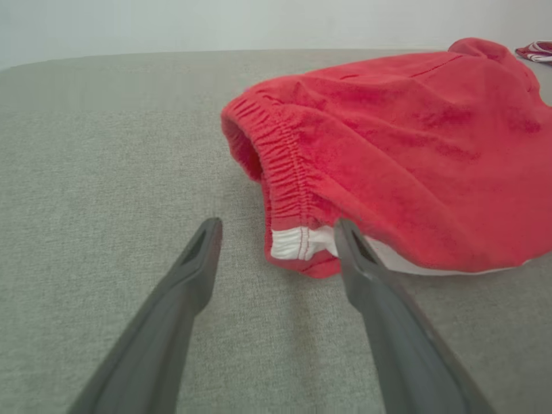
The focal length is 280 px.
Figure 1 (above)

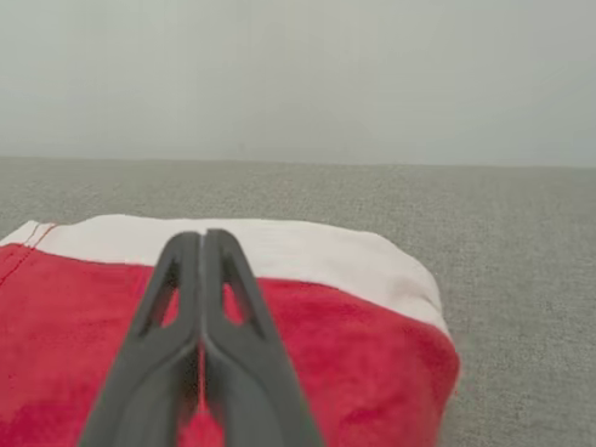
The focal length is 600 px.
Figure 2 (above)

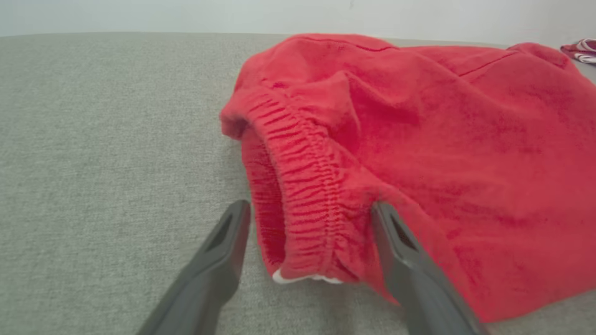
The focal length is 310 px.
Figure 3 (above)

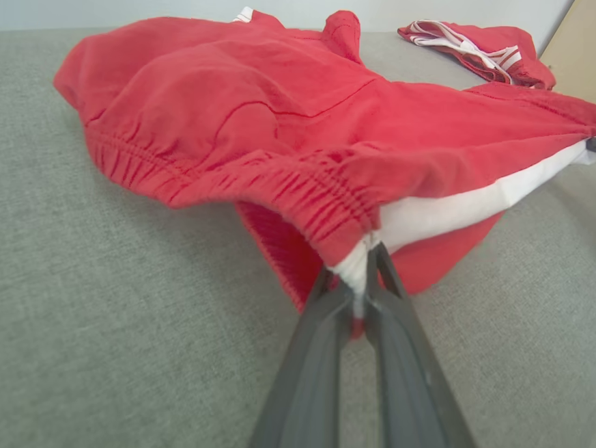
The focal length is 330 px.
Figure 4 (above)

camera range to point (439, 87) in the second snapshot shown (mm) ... 525
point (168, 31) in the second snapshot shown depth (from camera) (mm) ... 559
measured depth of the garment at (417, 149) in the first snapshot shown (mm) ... 188
